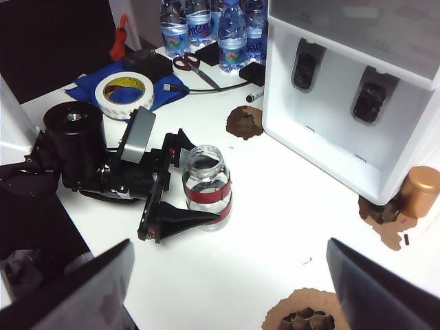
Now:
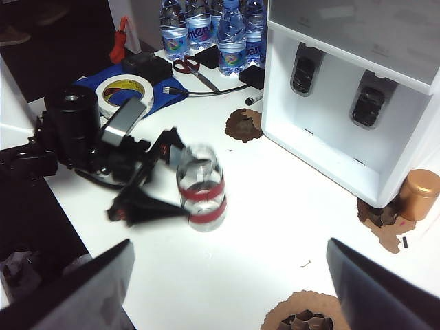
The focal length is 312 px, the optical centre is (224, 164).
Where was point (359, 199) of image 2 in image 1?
[360, 196]
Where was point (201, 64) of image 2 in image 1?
[201, 61]
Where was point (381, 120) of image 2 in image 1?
[383, 116]
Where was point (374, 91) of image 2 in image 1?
[375, 87]
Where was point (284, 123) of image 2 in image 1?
[285, 120]
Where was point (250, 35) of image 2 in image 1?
[251, 31]
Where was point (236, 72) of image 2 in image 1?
[237, 69]
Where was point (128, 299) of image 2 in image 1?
[129, 299]
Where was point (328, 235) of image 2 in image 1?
[329, 235]
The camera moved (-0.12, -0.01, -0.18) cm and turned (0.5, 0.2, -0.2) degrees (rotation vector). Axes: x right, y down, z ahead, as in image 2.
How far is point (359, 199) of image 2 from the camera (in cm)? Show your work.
In image 1: (360, 196)
Lens distortion: small
Without the rotation = (360, 196) rotated by (-0.5, -0.2, 0.2) degrees = (359, 199)
Disparity in x = 359 − 359 = 0 px, too small to triangulate
Estimated depth ≈ 49.7 cm
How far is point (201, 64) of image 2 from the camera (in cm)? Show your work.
In image 1: (201, 61)
Lens distortion: small
Without the rotation = (201, 61) rotated by (-0.5, -0.2, 0.2) degrees = (200, 64)
Disparity in x = 200 − 201 = -1 px, too small to triangulate
Estimated depth ≈ 80.6 cm
